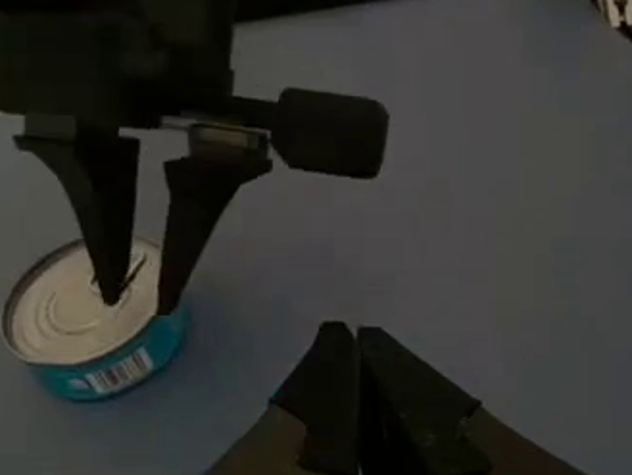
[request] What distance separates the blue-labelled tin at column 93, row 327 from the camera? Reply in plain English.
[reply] The distance from the camera to the blue-labelled tin at column 93, row 327 comes out to 29.2 centimetres.
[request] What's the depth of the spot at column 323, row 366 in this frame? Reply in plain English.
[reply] Measured from the camera, the spot at column 323, row 366 is 8.7 centimetres away.
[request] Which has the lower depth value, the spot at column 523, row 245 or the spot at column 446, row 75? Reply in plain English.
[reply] In this photo, of the spot at column 523, row 245 and the spot at column 446, row 75, the one closer to the camera is the spot at column 523, row 245.
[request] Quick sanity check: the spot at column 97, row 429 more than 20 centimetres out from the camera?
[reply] Yes
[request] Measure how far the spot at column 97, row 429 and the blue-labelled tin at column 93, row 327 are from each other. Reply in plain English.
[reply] The straight-line distance between the spot at column 97, row 429 and the blue-labelled tin at column 93, row 327 is 4.8 centimetres.
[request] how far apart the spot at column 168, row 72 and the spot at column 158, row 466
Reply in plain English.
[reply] A string stretched from the spot at column 168, row 72 to the spot at column 158, row 466 would measure 16.9 centimetres.
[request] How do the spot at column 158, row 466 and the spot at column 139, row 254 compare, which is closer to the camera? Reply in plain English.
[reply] Out of the spot at column 158, row 466 and the spot at column 139, row 254, closest to the camera is the spot at column 158, row 466.
